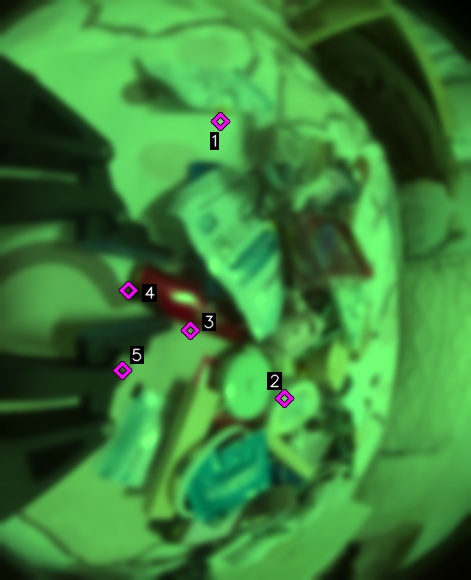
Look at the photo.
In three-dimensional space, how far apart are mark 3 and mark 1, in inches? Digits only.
5.6
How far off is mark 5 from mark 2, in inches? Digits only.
4.6
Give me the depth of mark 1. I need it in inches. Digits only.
4.9
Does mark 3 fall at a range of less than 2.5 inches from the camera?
No
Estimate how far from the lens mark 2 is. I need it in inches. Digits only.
5.6
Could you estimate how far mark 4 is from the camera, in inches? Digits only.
4.0
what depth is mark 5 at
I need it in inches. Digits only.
2.9
